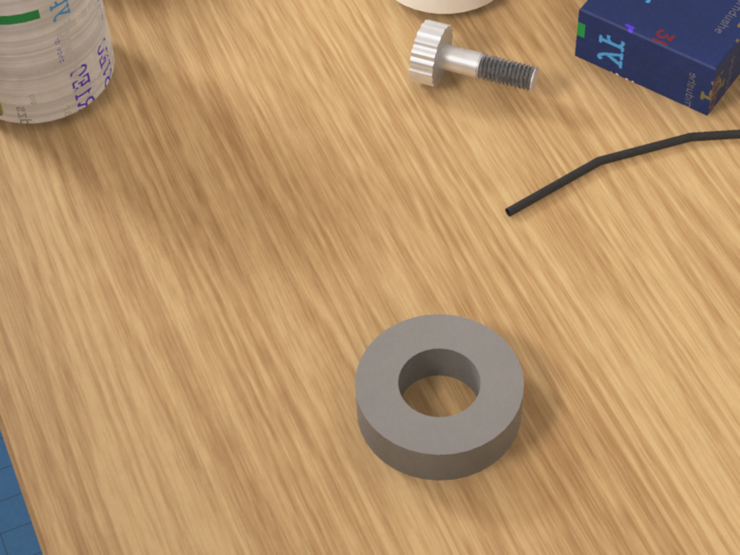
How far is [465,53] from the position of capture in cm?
76.4

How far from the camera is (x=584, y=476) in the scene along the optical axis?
0.65 metres

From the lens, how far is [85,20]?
2.427ft

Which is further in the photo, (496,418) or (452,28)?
(452,28)

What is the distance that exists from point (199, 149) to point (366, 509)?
0.654 feet

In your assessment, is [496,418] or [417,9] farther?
[417,9]

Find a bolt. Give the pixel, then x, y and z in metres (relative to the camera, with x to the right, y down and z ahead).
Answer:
(462, 61), at (0.041, -0.097, 0.764)

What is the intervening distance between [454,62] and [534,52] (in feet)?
0.16

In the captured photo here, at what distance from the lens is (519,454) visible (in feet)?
2.17

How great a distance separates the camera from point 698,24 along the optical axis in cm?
75.6

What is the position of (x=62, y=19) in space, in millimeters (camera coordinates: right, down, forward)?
(-131, -110, 726)

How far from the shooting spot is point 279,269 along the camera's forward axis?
28.29 inches

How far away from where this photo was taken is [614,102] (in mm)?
771

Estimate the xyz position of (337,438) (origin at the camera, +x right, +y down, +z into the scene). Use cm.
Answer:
(-1.3, 6.3, 66.7)

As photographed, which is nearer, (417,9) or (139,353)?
(139,353)

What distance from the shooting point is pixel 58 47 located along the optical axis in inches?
28.95

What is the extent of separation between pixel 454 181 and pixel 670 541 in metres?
0.19
